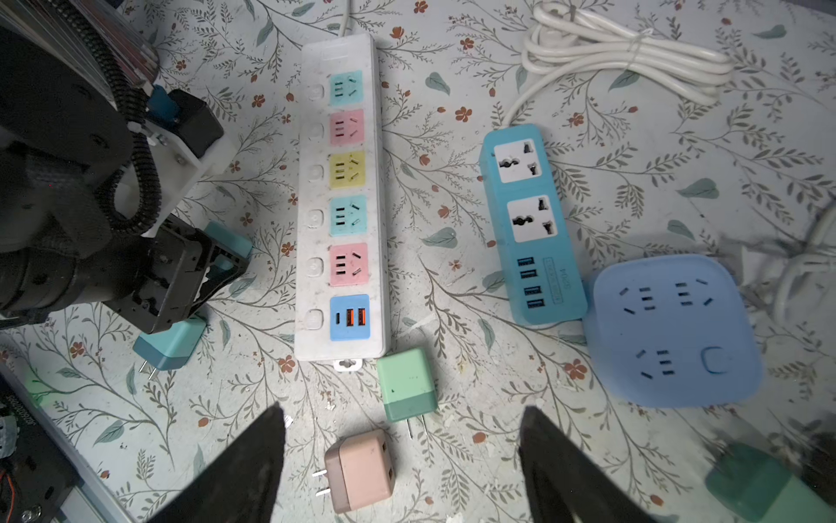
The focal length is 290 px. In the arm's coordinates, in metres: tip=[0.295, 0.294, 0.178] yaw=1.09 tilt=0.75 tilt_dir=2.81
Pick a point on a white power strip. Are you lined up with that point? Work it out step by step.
White power strip: pixel (341, 238)
Where the gripper would land if lowered straight down: (425, 374)
Offset right in the picture ≈ -0.071 m
Offset up in the picture ≈ 0.105 m
Picture right, in the arm's axes = (cos(yaw), sin(yaw)) = (cos(1.09), sin(1.09)) = (0.462, 0.887)
Picture up, in the arm's axes = (-sin(yaw), cos(yaw)) = (-0.887, 0.462)
Move = offset right × picture right + offset up × picture up = -0.071 × (0.462, 0.887) + 0.105 × (-0.887, 0.462) = (-0.126, -0.014) m
Target = tip + move = (0.295, 0.294) + (-0.126, -0.014) = (0.169, 0.280) m
Length of the move = √((-0.126)² + (-0.014)²) = 0.127 m
Lined up (within 0.02 m)? 0.127 ≥ 0.02, so no
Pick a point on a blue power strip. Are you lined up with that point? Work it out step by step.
Blue power strip: pixel (547, 297)
Where the gripper would land if lowered straight down: (425, 374)
Offset right in the picture ≈ 0.095 m
Offset up in the picture ≈ 0.053 m
Picture right, in the arm's axes = (cos(yaw), sin(yaw)) = (cos(1.09), sin(1.09)) = (0.462, 0.887)
Picture up, in the arm's axes = (-sin(yaw), cos(yaw)) = (-0.887, 0.462)
Move = offset right × picture right + offset up × picture up = 0.095 × (0.462, 0.887) + 0.053 × (-0.887, 0.462) = (-0.003, 0.109) m
Target = tip + move = (0.295, 0.294) + (-0.003, 0.109) = (0.292, 0.403) m
Length of the move = √((-0.003)² + 0.109²) = 0.109 m
Lined up (within 0.02 m)? 0.109 ≥ 0.02, so no
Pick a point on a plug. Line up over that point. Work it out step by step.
Plug: pixel (358, 473)
Where the gripper would land if lowered straight down: (425, 374)
Offset right in the picture ≈ -0.052 m
Offset up in the picture ≈ -0.067 m
Picture right, in the arm's axes = (cos(yaw), sin(yaw)) = (cos(1.09), sin(1.09)) = (0.462, 0.887)
Picture up, in the arm's axes = (-sin(yaw), cos(yaw)) = (-0.887, 0.462)
Move = offset right × picture right + offset up × picture up = -0.052 × (0.462, 0.887) + (-0.067) × (-0.887, 0.462) = (0.035, -0.077) m
Target = tip + move = (0.295, 0.294) + (0.035, -0.077) = (0.330, 0.217) m
Length of the move = √(0.035² + (-0.077)²) = 0.085 m
Lined up before the move (within 0.02 m)? 0.085 ≥ 0.02, so no
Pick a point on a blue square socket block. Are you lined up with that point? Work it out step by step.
Blue square socket block: pixel (349, 307)
Where the gripper would land if lowered straight down: (425, 374)
Offset right in the picture ≈ -0.062 m
Offset up in the picture ≈ 0.049 m
Picture right, in the arm's axes = (cos(yaw), sin(yaw)) = (cos(1.09), sin(1.09)) = (0.462, 0.887)
Picture up, in the arm's axes = (-sin(yaw), cos(yaw)) = (-0.887, 0.462)
Move = offset right × picture right + offset up × picture up = -0.062 × (0.462, 0.887) + 0.049 × (-0.887, 0.462) = (-0.072, -0.032) m
Target = tip + move = (0.295, 0.294) + (-0.072, -0.032) = (0.223, 0.262) m
Length of the move = √((-0.072)² + (-0.032)²) = 0.079 m
Lined up (within 0.02 m)? 0.079 ≥ 0.02, so no
